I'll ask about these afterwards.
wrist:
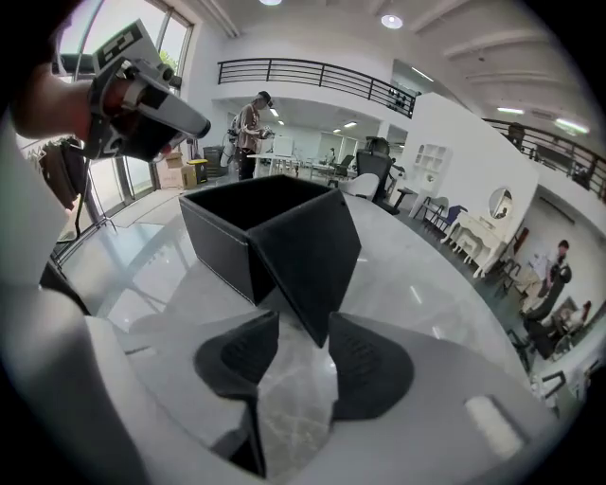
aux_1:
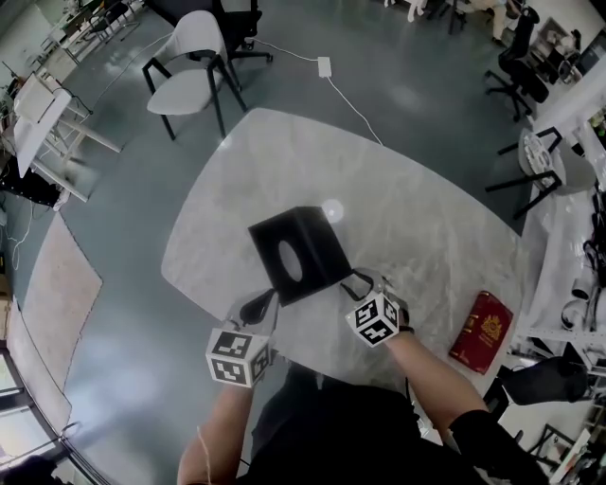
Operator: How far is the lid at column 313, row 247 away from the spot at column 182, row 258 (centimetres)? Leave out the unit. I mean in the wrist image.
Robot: 21.1
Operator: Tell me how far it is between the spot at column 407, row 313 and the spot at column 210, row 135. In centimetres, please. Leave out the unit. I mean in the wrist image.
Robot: 555.9
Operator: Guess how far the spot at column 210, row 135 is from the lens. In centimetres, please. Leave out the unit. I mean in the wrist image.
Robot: 337.2
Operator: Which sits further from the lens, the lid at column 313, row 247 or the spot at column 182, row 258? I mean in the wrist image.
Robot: spot at column 182, row 258
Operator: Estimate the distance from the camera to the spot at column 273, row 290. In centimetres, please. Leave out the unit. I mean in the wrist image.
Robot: 17.9
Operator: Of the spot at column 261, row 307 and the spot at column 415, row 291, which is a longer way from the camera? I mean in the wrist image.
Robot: spot at column 415, row 291
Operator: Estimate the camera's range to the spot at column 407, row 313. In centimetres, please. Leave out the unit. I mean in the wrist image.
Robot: 16.9
